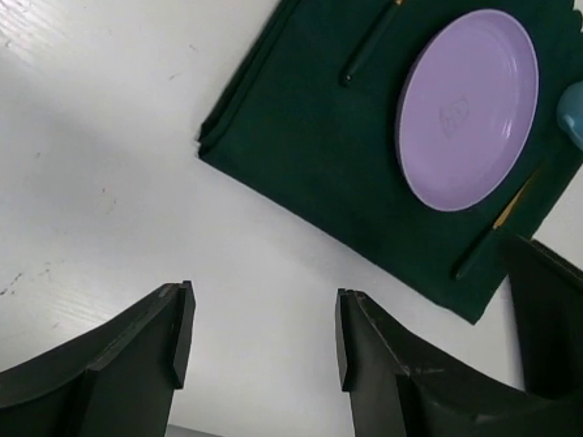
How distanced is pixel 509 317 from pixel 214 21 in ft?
1.998

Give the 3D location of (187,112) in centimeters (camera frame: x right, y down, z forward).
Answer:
(-8.0, -8.1, 39.5)

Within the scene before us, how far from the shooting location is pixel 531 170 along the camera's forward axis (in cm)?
64.6

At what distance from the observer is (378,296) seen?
585 mm

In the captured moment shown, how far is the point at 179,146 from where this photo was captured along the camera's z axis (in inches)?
15.73

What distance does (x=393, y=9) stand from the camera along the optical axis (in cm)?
45.2

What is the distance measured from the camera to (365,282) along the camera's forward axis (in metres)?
0.564

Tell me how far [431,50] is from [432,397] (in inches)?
18.35

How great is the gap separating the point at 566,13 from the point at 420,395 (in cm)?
64.3

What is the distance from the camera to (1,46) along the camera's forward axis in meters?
0.317

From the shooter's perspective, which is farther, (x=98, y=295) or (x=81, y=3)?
(x=98, y=295)

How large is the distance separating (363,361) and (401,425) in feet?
0.115

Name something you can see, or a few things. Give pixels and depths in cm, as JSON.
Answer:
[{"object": "purple plate", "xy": [467, 110], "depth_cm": 54.6}]

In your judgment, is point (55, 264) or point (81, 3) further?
point (55, 264)

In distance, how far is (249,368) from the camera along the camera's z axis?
515 mm

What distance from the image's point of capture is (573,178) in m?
0.672

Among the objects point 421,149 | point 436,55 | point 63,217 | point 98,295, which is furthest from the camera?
point 421,149

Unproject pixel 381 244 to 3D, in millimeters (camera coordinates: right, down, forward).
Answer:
(94, 28, 538)
